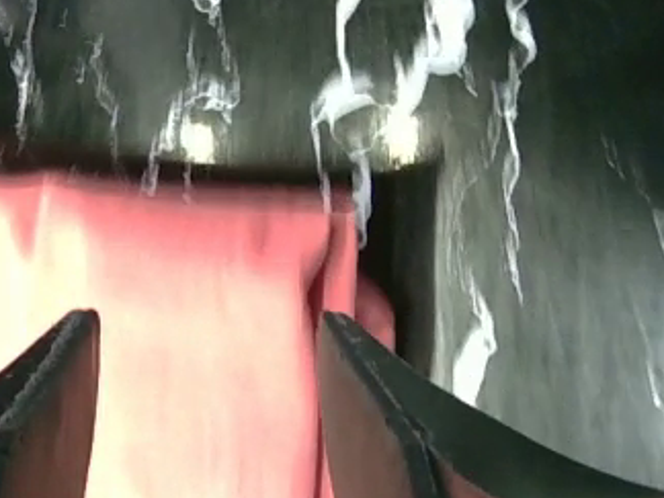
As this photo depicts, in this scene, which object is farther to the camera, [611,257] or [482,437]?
[611,257]

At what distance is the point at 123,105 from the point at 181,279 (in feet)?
0.24

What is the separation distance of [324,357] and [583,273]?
90mm

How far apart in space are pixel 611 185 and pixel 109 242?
13.5 cm

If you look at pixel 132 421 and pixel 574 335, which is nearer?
pixel 574 335

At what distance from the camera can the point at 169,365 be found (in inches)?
8.95

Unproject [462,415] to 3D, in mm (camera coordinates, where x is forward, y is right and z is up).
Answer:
(99, 15, -20)

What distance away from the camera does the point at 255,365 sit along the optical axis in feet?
0.70

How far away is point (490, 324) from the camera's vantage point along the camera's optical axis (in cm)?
22.0

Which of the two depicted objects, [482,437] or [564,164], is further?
[564,164]

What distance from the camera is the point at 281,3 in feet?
0.72

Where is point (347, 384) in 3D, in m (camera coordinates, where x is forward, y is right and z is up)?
(0.118, 0.002, -0.019)

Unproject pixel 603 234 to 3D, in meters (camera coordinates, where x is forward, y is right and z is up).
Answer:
(0.200, 0.063, 0.004)

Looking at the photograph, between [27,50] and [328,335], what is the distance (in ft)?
0.63

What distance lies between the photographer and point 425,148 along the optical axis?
0.21m

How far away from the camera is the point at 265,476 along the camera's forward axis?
223 mm

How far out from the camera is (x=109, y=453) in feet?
0.83

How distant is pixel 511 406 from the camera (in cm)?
22.5

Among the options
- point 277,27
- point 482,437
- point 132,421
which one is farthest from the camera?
point 132,421

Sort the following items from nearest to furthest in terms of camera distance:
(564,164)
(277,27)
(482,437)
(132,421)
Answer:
(482,437) < (564,164) < (277,27) < (132,421)

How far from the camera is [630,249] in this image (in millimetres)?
198

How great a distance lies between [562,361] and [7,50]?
20.9 cm

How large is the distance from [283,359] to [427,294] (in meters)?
0.04
